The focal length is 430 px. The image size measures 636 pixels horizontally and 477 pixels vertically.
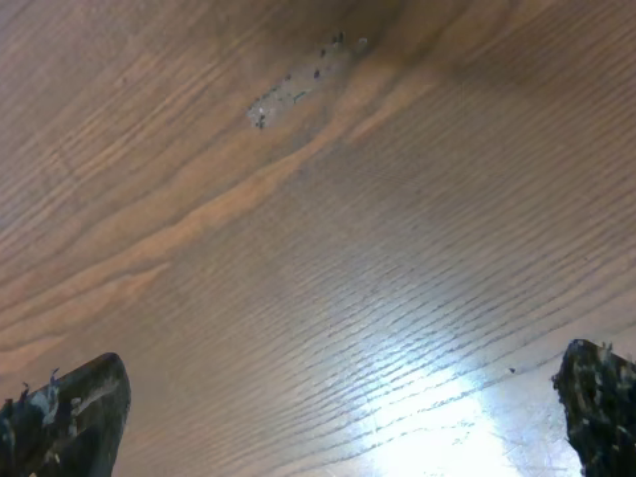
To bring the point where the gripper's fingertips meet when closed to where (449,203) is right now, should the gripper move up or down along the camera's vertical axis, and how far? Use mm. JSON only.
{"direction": "up", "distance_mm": 54}

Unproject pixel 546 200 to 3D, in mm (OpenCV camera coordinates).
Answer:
(123, -20, 226)

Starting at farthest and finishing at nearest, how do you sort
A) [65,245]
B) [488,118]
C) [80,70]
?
1. [65,245]
2. [80,70]
3. [488,118]

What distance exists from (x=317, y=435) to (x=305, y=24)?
0.826 ft

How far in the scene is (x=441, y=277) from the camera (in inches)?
9.65

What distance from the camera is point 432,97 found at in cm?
23.4

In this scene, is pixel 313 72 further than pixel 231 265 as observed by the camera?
No

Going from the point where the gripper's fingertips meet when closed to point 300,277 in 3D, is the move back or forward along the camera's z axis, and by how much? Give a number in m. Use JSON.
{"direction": "forward", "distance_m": 0.171}

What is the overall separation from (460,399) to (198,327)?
0.563 ft

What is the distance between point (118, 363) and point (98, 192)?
0.757 feet

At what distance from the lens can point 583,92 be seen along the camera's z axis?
0.705ft

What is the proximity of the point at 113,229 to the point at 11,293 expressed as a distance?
104mm

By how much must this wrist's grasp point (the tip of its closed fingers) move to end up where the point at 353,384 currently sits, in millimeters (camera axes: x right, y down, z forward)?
(19, 57, 172)

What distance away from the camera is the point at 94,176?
29.3 centimetres

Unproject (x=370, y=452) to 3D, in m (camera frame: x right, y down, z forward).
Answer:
(0.033, 0.135, 0.270)

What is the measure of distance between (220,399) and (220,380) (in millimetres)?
13

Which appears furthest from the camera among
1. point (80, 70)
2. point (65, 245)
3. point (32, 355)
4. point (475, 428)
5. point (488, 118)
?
point (32, 355)

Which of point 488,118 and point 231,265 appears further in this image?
point 231,265

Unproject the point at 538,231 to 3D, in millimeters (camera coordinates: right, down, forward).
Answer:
(120, -4, 229)

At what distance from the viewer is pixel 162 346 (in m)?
0.30

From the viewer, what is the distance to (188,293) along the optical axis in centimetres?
28.6

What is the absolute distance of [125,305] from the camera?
0.984 feet

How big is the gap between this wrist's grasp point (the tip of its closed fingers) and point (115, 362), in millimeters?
48

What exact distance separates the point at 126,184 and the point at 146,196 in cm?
1.7

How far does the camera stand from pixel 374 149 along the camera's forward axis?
0.24m

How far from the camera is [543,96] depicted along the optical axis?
22.0 cm

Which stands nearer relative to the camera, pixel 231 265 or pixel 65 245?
pixel 231 265
